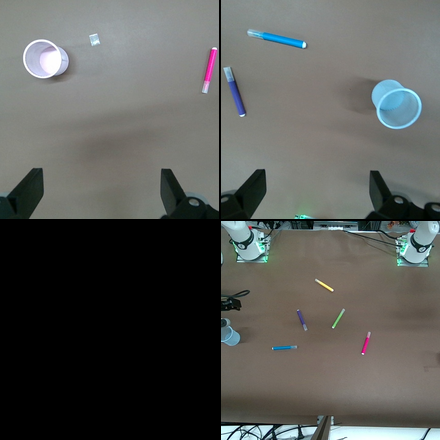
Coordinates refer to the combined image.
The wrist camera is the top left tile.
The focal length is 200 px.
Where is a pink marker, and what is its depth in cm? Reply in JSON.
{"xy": [210, 70], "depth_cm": 56.5}
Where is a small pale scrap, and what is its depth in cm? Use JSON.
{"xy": [94, 39], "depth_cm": 55.3}
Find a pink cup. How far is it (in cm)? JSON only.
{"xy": [45, 58], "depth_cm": 54.9}
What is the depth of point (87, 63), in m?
0.562
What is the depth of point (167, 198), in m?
0.131
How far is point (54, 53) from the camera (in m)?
0.548
